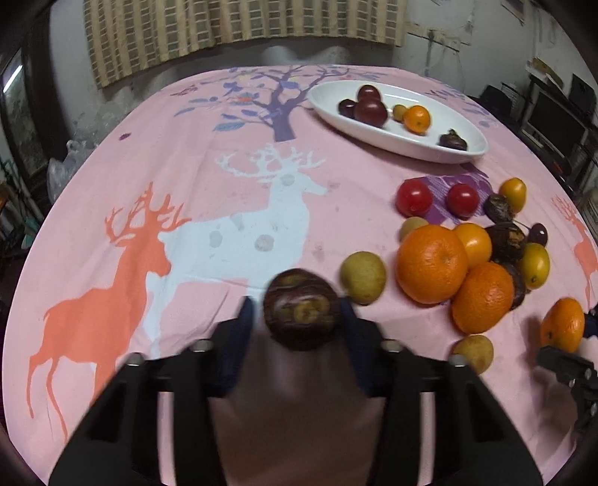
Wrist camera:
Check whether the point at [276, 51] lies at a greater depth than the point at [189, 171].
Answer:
yep
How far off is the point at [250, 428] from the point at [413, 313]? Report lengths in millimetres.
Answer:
110 mm
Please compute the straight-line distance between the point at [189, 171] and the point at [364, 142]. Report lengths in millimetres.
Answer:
Roughly 178 mm.
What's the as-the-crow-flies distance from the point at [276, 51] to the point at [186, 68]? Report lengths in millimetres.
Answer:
Best guess: 414 mm.
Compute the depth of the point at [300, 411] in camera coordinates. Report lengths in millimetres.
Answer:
The point at [300, 411] sits about 91 mm away.
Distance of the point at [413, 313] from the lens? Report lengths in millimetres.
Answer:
Depth: 120 mm.
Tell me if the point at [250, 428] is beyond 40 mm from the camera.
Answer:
yep
